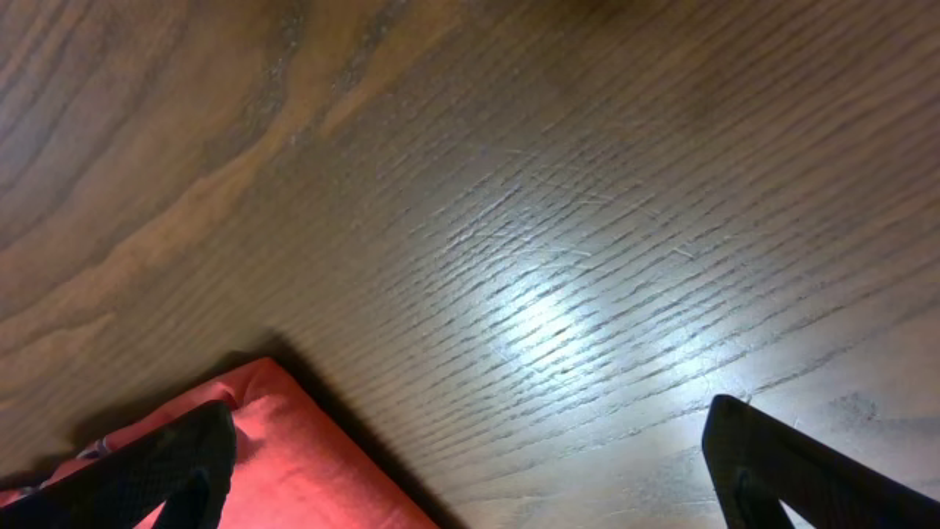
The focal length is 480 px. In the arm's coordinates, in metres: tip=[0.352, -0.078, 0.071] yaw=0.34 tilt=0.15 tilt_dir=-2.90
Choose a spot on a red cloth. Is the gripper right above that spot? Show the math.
Red cloth: pixel (309, 484)
Going straight down, the gripper lands at: (502, 269)
Gap right in the image ≈ -0.078 m
Gap up in the image ≈ -0.100 m
Image right, in the arm's axes = (cos(yaw), sin(yaw)) = (cos(0.34), sin(0.34)) = (0.943, 0.333)
Image up, in the arm's axes = (-sin(yaw), cos(yaw)) = (-0.333, 0.943)
Move = gap right * image right + gap up * image up = -0.078 * (0.943, 0.333) + (-0.100) * (-0.333, 0.943) = (-0.040, -0.120) m
Target = tip + move = (0.352, -0.078) + (-0.040, -0.120) = (0.312, -0.198) m
Distance to move = sqrt((-0.040)^2 + (-0.120)^2) = 0.126 m
Lined up (within 0.02 m)? 0.126 >= 0.02, so no
